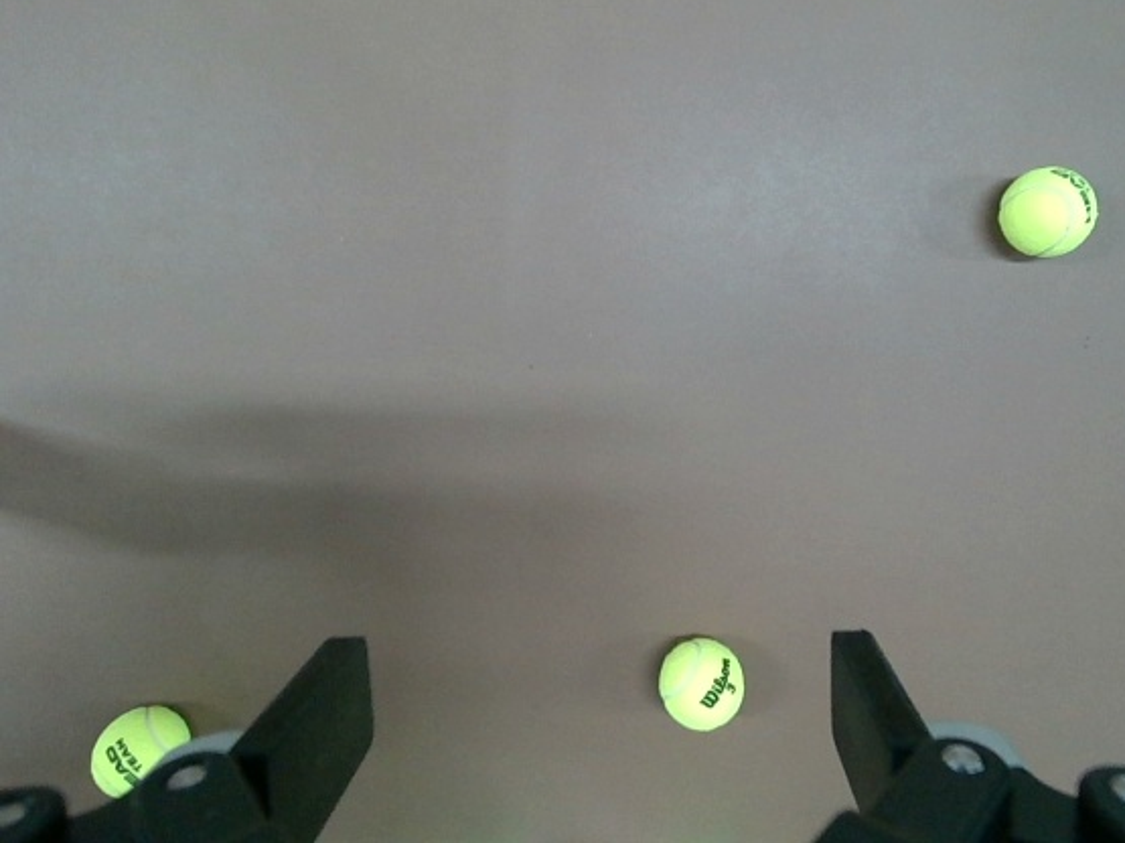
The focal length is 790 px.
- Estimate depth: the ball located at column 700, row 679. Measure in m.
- The camera is 0.608 m from the ball located at column 700, row 679.
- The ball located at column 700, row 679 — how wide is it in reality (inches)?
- I'd say 2.6 in.
